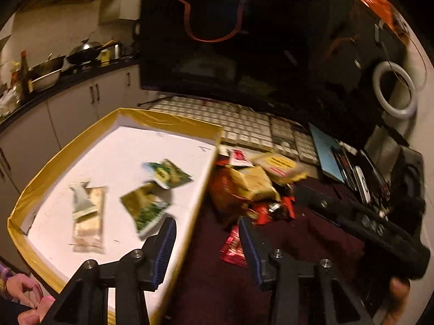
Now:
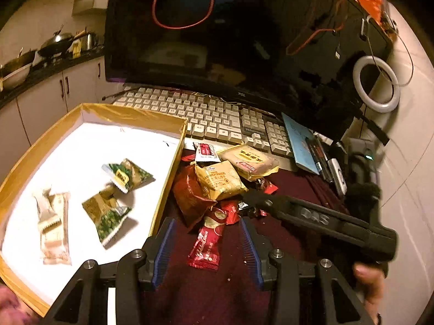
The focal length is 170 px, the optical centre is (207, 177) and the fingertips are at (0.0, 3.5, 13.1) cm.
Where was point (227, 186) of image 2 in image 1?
[259, 188]
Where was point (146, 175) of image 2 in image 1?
[184, 175]
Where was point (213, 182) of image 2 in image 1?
[248, 184]
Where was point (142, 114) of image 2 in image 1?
[179, 120]
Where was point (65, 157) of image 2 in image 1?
[103, 155]
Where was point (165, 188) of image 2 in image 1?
[201, 188]
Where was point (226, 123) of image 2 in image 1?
[257, 132]
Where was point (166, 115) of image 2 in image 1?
[202, 122]
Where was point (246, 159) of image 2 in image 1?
[277, 165]
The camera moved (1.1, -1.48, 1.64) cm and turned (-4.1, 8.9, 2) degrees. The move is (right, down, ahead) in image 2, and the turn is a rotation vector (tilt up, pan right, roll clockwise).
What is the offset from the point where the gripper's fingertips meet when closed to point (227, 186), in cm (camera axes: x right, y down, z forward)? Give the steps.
Match in image 1: (259, 188)
Lens distortion: small
Without the rotation = (259, 188) rotated by (4.1, -8.9, -2) degrees = (231, 174)
Disparity in y = 174 - 186 = -12 px
Pixels from centre = 174 - 177 = -3 px
Depth = (focal length · move down - pixels from centre · move ahead) / disparity = (170 · (-1.48) - (-3) · 1.64) / (-12) = (-251.6 - (-4.92)) / (-12) = -246.68 / (-12) = 20.6 cm
Right of the camera = (x - centre x) · depth / focal length = (227 - 207) · 20.6 / 170 = 2.4 cm
Down from the camera = (y - centre y) · depth / focal length = (186 - 177) · 20.6 / 170 = 1.1 cm
From the fingertips = (right, down, depth) - fingertips = (2.4, 1.1, 20.6) - (0.0, 3.5, 13.1) = (2.4, -2.4, 7.5) cm
Would closing now pinch that exact spot? no
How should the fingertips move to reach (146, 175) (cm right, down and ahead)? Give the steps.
Match in image 1: (184, 175)
Lens distortion: small
Without the rotation = (184, 175) rotated by (4.1, -8.9, -2) degrees = (156, 164)
Disparity in y = 164 - 175 = -11 px
Pixels from centre = 164 - 177 = -13 px
Depth = (focal length · move down - pixels from centre · move ahead) / disparity = (170 · (-1.48) - (-13) · 1.64) / (-11) = (-251.6 - (-21.32)) / (-11) = -230.28 / (-11) = 20.9 cm
Right of the camera ≈ -7.9 cm
Down from the camera ≈ -0.3 cm
From the fingertips = (right, down, depth) - fingertips = (-7.9, -0.3, 20.9) - (0.0, 3.5, 13.1) = (-7.9, -3.8, 7.8) cm
Would closing now pinch that exact spot? no
